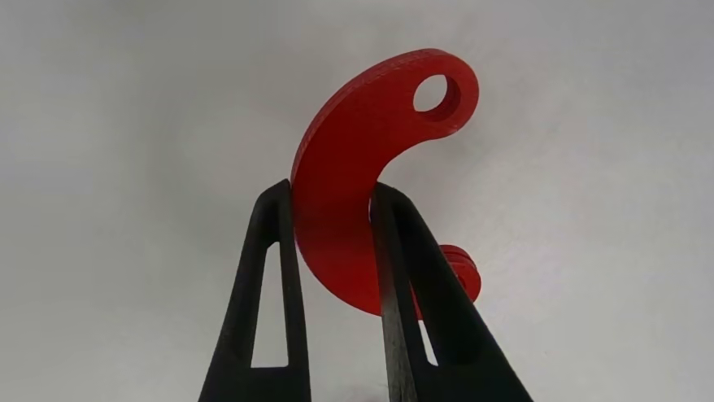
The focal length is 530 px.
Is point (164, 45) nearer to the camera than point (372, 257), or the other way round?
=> Point (372, 257).
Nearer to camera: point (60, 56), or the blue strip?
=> I don't see the blue strip anywhere in the frame.
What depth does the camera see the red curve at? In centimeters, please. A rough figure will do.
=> Approx. 12 cm.
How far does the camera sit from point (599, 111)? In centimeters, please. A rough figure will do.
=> Approx. 18 cm.
